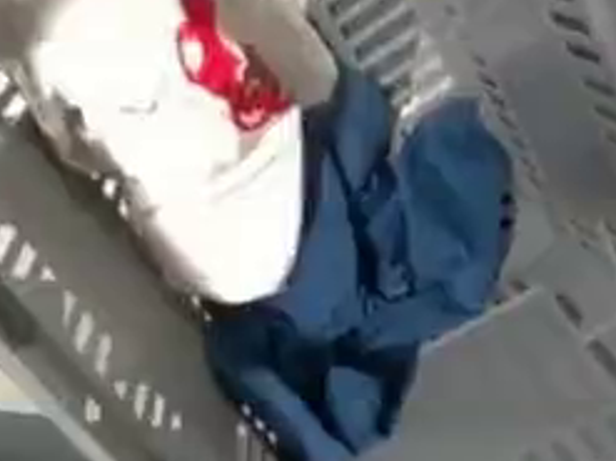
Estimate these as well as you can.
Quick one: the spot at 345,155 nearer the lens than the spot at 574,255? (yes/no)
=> yes
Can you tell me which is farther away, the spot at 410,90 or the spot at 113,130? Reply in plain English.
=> The spot at 410,90 is more distant.
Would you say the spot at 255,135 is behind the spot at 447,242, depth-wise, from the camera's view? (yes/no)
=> no
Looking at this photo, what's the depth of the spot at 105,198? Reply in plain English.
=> Close to 0.384 m.
